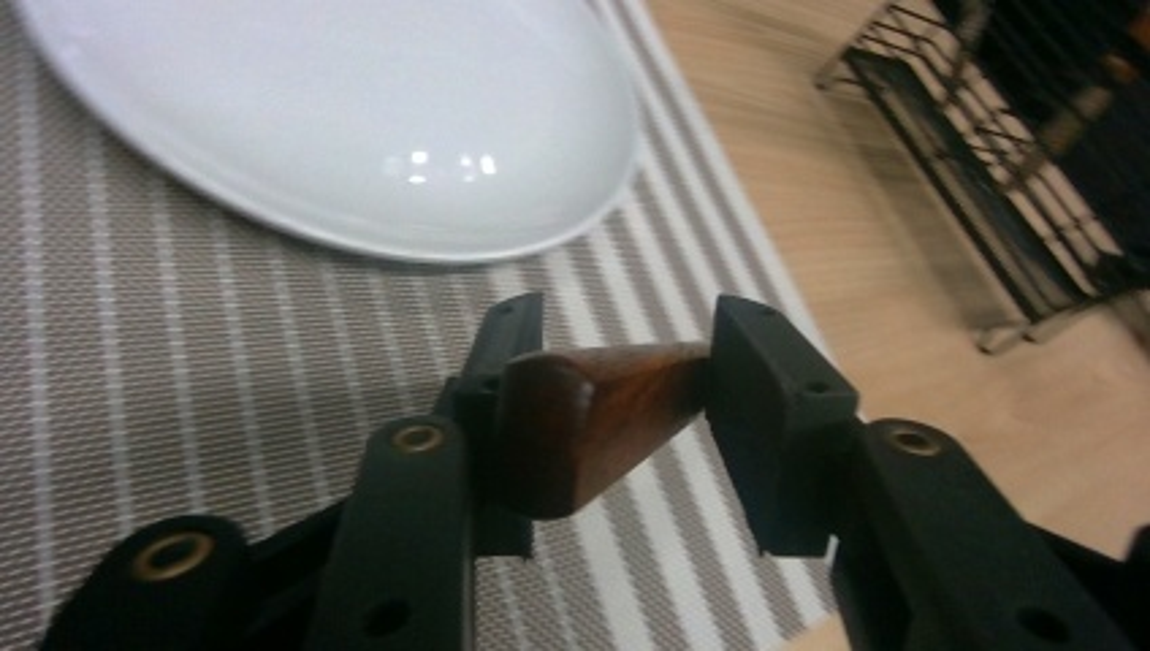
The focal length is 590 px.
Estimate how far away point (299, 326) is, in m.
0.159
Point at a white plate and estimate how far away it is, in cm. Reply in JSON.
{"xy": [413, 128], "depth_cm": 20.7}
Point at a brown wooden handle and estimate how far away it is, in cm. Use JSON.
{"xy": [568, 440], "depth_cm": 6.8}
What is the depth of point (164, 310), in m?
0.145
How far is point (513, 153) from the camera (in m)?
0.223
